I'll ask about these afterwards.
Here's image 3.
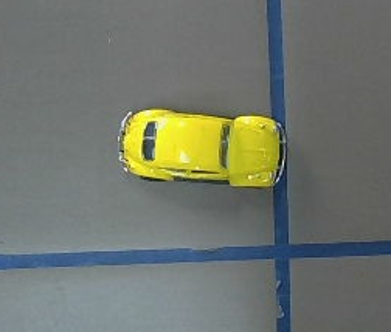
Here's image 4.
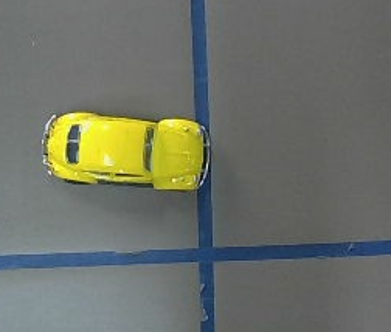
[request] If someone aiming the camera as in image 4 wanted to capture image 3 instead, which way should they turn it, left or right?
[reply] left
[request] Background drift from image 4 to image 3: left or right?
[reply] right
